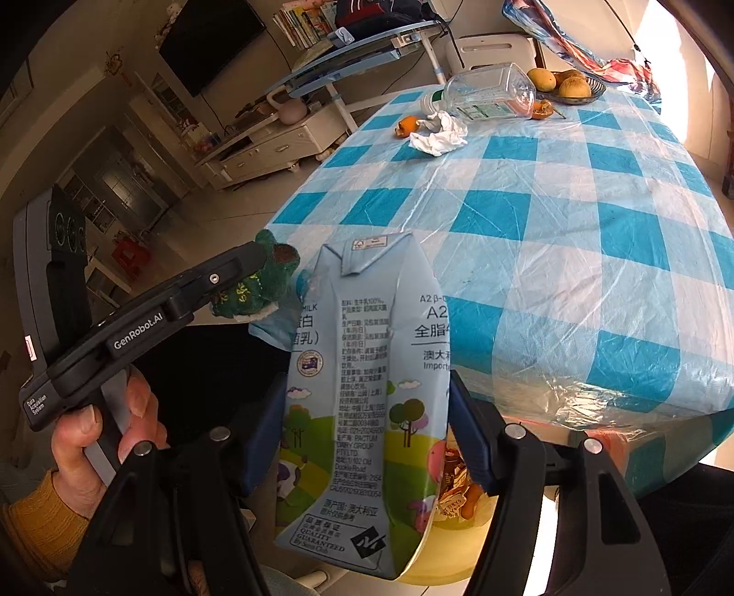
- What's the distance from my viewpoint to the spot at column 476, row 102 in metres?
= 0.232
- How far is the carton from me, looking through this camera in metres?
= 0.090
- What is the Euclidean distance between the spot at column 417, row 219 and the spot at column 483, row 95 in metres?
= 0.174
